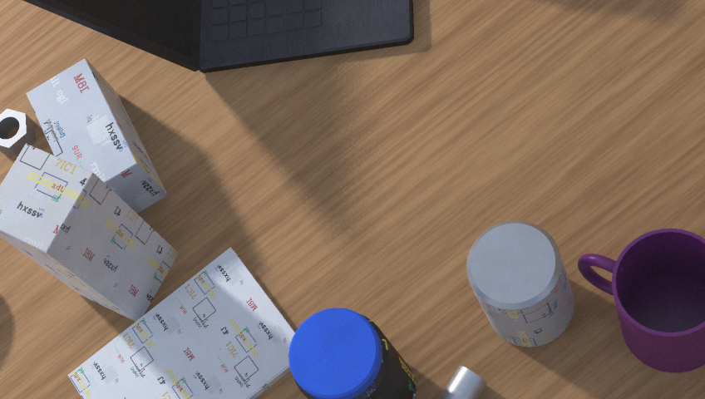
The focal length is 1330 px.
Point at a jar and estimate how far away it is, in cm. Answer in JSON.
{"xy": [347, 359], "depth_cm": 101.2}
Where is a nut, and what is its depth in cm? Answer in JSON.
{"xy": [22, 134], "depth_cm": 130.3}
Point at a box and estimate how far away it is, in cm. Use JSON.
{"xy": [82, 233], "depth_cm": 108.2}
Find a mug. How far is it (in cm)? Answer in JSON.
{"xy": [658, 297], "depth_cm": 110.0}
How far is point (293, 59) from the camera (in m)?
1.28
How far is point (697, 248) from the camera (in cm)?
102.8
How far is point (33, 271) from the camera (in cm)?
126.4
